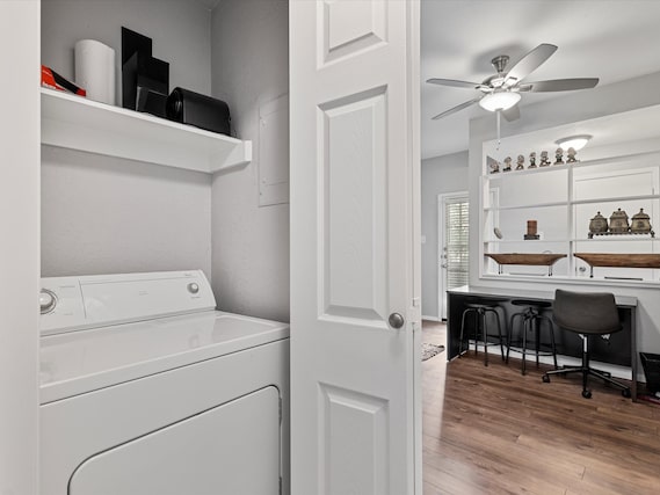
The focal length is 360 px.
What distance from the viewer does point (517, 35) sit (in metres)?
2.57

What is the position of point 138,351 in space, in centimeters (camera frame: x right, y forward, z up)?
(-53, 99, -29)

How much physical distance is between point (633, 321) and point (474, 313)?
152 centimetres

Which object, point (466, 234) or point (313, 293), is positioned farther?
point (466, 234)

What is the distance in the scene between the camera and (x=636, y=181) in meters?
4.37

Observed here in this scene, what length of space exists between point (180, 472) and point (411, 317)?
76 centimetres

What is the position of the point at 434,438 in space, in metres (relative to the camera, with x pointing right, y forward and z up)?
(0.63, 2.14, -1.16)

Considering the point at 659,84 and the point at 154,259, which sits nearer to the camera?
the point at 154,259

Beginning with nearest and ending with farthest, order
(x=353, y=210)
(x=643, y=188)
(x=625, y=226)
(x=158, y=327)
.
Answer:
(x=353, y=210)
(x=158, y=327)
(x=625, y=226)
(x=643, y=188)

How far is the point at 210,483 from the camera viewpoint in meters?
1.04

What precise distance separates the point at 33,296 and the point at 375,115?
89cm

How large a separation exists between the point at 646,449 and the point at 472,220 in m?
2.49

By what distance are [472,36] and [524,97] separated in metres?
1.45

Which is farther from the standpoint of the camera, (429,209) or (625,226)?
(429,209)

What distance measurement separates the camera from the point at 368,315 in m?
1.06

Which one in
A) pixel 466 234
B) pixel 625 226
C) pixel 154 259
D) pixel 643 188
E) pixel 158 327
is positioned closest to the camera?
pixel 158 327

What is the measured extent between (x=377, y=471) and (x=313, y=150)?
100 centimetres

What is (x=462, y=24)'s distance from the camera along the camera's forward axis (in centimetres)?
245

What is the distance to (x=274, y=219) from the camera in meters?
1.49

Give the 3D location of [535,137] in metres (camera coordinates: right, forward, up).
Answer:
(2.27, 3.90, 1.22)

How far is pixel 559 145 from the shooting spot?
4.28 m

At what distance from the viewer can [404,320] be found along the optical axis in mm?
984

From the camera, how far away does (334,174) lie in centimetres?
112
